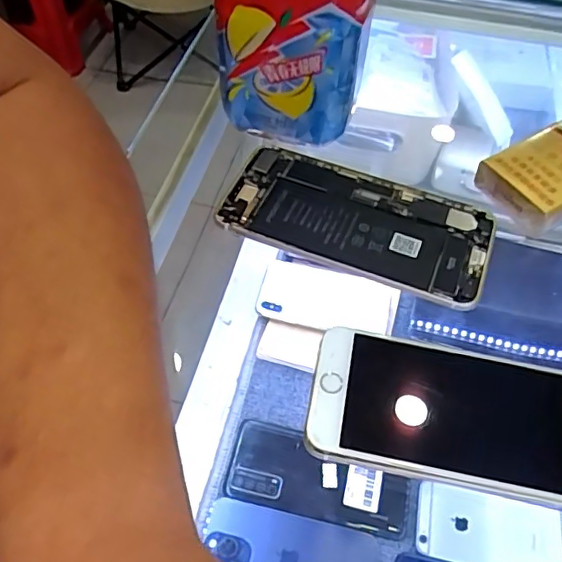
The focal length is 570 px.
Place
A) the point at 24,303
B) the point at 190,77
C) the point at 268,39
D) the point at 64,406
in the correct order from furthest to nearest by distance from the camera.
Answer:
the point at 190,77, the point at 268,39, the point at 24,303, the point at 64,406

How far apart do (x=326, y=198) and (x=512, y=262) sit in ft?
1.400

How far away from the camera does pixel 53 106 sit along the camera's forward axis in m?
0.278

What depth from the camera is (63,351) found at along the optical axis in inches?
7.79

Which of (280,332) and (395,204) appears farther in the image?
(280,332)

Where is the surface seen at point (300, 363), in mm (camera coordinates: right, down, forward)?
(20, 85, 583)

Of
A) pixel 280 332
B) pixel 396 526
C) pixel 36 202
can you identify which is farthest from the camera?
pixel 280 332

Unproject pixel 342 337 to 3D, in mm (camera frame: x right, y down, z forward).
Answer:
(31, 28, 281)

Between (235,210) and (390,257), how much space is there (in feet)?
0.311

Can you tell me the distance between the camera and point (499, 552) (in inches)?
18.91

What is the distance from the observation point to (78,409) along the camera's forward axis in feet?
0.610

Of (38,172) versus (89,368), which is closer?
(89,368)

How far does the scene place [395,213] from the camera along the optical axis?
341 mm

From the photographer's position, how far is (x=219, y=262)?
622 mm

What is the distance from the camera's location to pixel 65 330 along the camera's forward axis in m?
0.204

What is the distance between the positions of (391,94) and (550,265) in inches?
10.98

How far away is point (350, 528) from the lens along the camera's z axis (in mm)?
487

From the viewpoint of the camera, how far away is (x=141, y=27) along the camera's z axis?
6.180 ft

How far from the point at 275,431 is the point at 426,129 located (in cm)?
39.5

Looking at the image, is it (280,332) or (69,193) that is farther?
(280,332)

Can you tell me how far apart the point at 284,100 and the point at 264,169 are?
44 millimetres

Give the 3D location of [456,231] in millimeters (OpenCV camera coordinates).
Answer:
(104, -29, 335)

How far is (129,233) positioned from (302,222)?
11.4 centimetres
